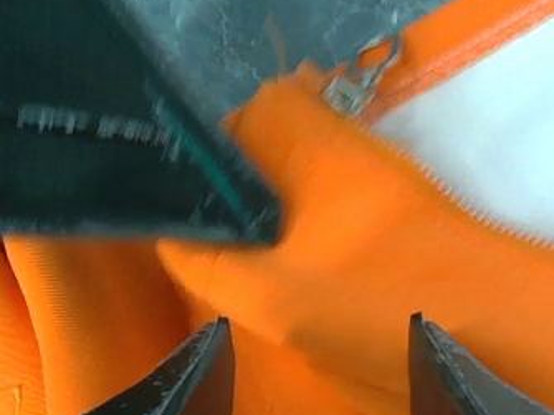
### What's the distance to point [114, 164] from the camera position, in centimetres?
~15.6 cm

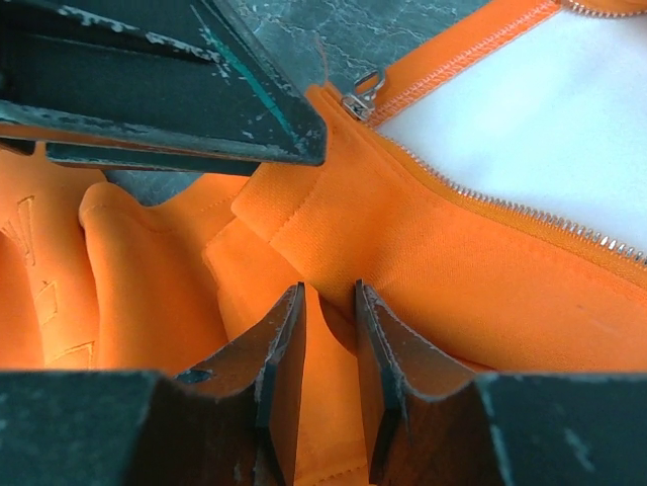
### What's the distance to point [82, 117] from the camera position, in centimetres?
~9.3 cm

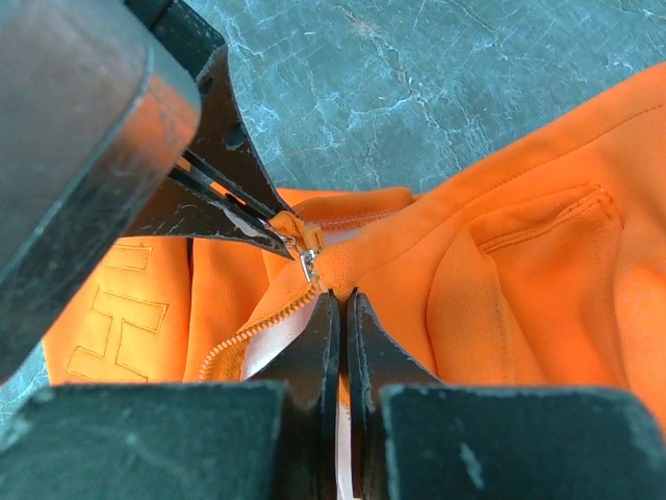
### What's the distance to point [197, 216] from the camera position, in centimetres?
~13.3 cm

